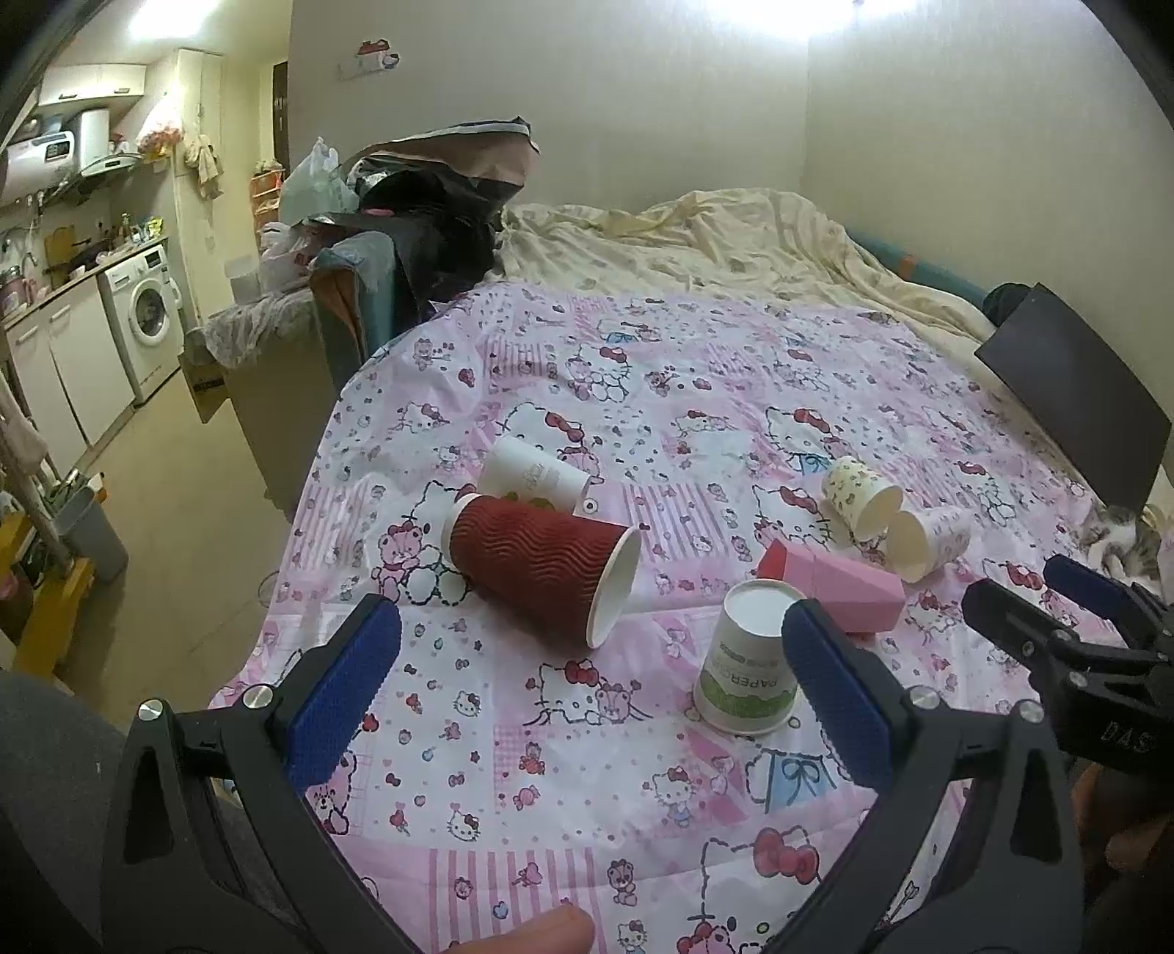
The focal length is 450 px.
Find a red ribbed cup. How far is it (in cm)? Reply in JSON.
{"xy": [560, 568], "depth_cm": 26.8}
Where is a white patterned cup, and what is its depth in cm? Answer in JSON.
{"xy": [862, 494], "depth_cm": 37.3}
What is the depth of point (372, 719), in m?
0.219
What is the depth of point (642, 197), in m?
1.457
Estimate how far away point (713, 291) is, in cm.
102.6
